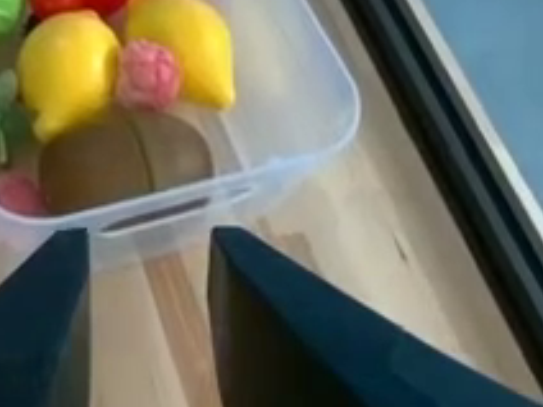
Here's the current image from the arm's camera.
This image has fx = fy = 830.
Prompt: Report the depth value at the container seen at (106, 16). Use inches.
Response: 13.8 inches

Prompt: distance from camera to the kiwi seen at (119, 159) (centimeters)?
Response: 30.0 centimeters

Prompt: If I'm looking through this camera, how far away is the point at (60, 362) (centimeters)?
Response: 7.1 centimeters

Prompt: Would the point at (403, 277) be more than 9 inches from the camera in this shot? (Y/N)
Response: Y

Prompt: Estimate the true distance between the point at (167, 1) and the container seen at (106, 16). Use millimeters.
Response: 31 millimeters

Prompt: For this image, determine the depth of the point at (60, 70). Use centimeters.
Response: 30.9 centimeters

